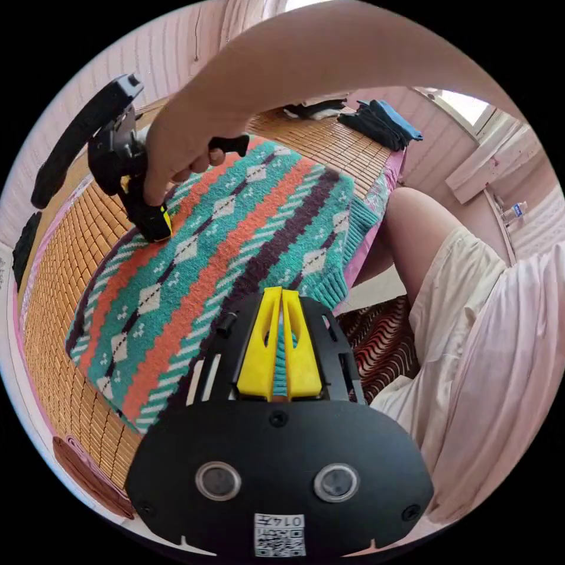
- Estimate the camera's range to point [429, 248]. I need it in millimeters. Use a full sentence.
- Measured from the camera, point [429, 248] is 271mm away.
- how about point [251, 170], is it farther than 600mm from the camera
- Nope
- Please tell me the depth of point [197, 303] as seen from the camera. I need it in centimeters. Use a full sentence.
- Seen from the camera, point [197, 303] lies at a depth of 22cm.
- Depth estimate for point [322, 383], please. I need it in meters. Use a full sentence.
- Point [322, 383] has a depth from the camera of 0.06m.
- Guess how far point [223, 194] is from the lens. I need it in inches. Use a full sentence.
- Point [223, 194] is at a depth of 10in.
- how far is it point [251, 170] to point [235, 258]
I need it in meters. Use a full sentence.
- The 3D distance between point [251, 170] and point [235, 258] comes to 0.17m.
